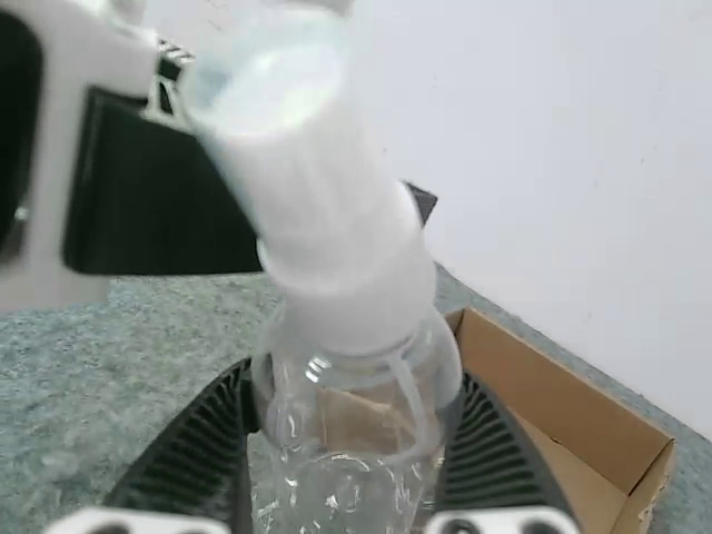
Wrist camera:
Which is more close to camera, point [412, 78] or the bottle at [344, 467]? The bottle at [344, 467], by the look of it.
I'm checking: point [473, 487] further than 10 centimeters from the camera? No.
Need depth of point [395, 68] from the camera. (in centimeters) Estimated at 64.4 centimeters.
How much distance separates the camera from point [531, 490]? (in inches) Roughly 3.2 inches.
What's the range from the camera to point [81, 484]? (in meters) The camera is 0.266 meters from point [81, 484].
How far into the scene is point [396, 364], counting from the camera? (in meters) It's 0.105 meters away.
